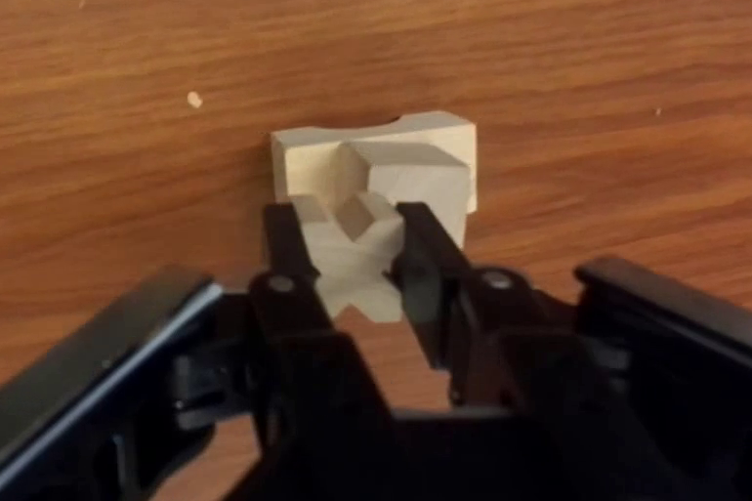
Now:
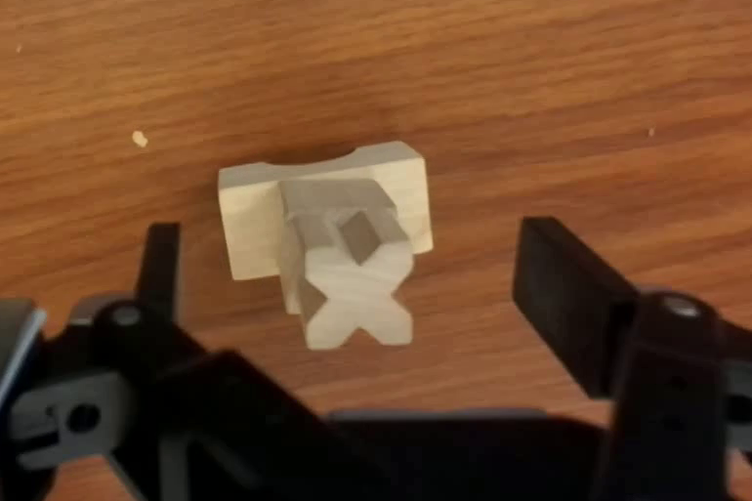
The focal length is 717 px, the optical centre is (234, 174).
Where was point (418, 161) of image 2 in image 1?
[470, 128]
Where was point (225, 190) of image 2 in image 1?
[290, 150]
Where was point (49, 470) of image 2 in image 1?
on the gripper
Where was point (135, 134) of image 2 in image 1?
[190, 94]
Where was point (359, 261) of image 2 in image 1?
moved
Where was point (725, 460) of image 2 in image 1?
on the gripper
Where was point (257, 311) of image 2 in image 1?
hidden
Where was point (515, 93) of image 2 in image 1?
[544, 70]
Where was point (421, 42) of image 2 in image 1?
[465, 18]
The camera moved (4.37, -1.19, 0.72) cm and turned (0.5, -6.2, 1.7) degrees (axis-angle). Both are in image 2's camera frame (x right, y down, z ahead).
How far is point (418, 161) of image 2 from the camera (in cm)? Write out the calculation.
In image 1: (470, 128)
Lens distortion: small
Without the rotation = (470, 128) rotated by (-0.5, 6.2, -1.7) degrees = (558, 124)
Parallax in x = 558 − 418 = 140 px
Pixels from centre = 558 − 234 = 324 px
Depth = (focal length × move right − pixels from centre × move ahead) / parallax = (717 × 4.37 − 324 × 0.72) / 140 = (3133.29 − 233.28) / 140 = 2900.01 / 140 = 20.7 cm
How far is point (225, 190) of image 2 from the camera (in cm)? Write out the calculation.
In image 1: (290, 150)
Lens distortion: small
Without the rotation = (290, 150) rotated by (-0.5, 6.2, -1.7) degrees = (368, 153)
Parallax in x = 368 − 225 = 143 px
Pixels from centre = 368 − 234 = 134 px
Depth = (focal length × move right − pixels from centre × move ahead) / parallax = (717 × 4.37 − 134 × 0.72) / 143 = (3133.29 − 96.48) / 143 = 3036.81 / 143 = 21.2 cm
